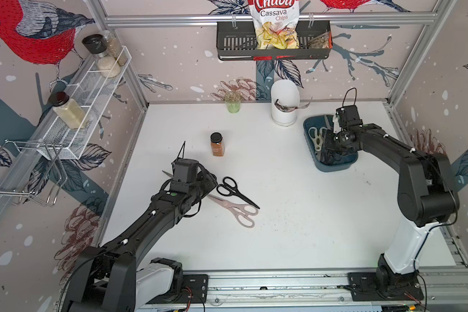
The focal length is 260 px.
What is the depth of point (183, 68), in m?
1.161
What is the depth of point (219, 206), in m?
0.909
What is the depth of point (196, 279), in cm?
75.9
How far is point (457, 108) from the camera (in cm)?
87.9
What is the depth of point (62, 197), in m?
0.779
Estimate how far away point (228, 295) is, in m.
0.737
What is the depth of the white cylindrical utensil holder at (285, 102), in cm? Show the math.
Endpoints: (285, 78), (285, 126)
True size: about 20.6 cm
Apparent size = 126 - 78 = 48 px
Distance from the camera = focal length * true size / apparent size = 260 * 20.6 / 48 = 111.6 cm
